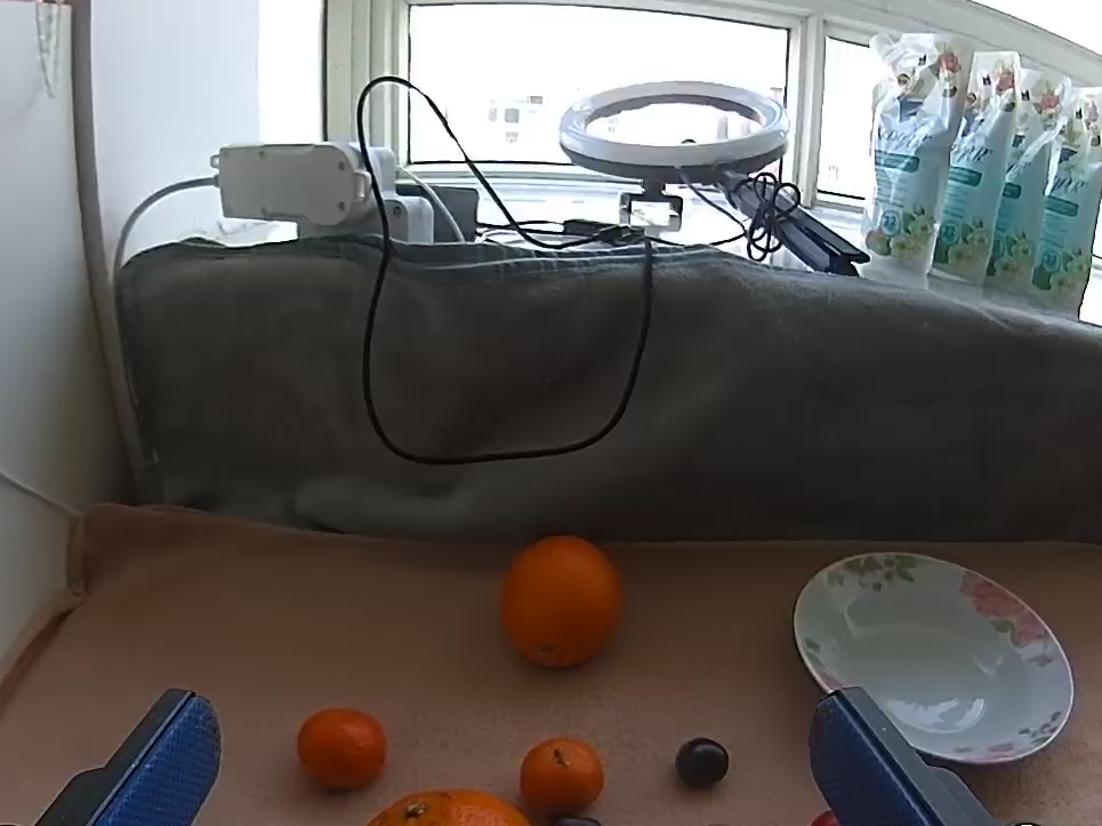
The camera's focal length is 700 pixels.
Question: Is the smooth round orange at <561, 599>'s center x pixel coordinate less than the grey blanket roll's?
Answer: yes

Question: Once the picture is given a quarter turn to the right, is the smooth round orange at <561, 599> positioned higher or lower than the grey blanket roll?
Answer: higher

